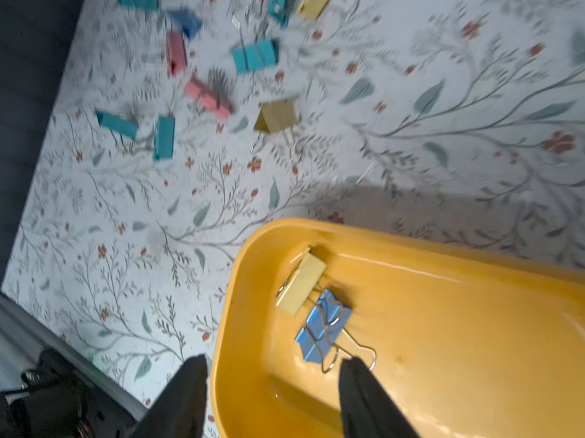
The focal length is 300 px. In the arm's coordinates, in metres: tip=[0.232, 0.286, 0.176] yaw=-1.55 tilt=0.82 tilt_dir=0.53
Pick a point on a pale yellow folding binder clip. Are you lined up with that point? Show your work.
Pale yellow folding binder clip: pixel (301, 282)
Spot straight below the gripper: (373, 316)
Offset right in the image ≈ -0.052 m
Offset up in the image ≈ 0.025 m
Image right, in the arm's axes = (cos(yaw), sin(yaw)) = (cos(-1.55), sin(-1.55)) = (0.021, -1.000)
Image up, in the arm's axes = (-sin(yaw), cos(yaw)) = (1.000, 0.021)
Move = offset right × image right + offset up × image up = -0.052 × (0.021, -1.000) + 0.025 × (1.000, 0.021) = (0.024, 0.053) m
Target = tip + move = (0.232, 0.286) + (0.024, 0.053) = (0.256, 0.339) m
Distance to move = √(0.024² + 0.053²) = 0.058 m
Lined up (within 0.02 m)? 0.058 ≥ 0.02, so no
